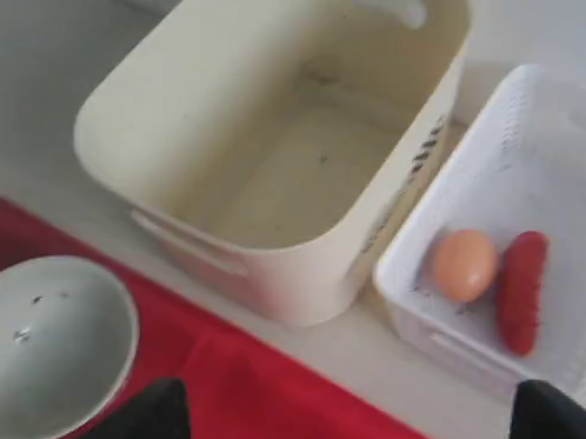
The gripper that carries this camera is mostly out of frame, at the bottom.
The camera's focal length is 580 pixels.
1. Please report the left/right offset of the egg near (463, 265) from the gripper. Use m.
0.080 to the right
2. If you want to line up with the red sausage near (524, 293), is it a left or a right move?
right
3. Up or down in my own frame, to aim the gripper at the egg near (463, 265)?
down
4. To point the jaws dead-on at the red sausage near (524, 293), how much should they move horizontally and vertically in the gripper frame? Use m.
0.121 to the right, 0.086 down
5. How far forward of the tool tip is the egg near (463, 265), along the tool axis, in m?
0.268
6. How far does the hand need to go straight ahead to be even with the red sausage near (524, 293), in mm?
260
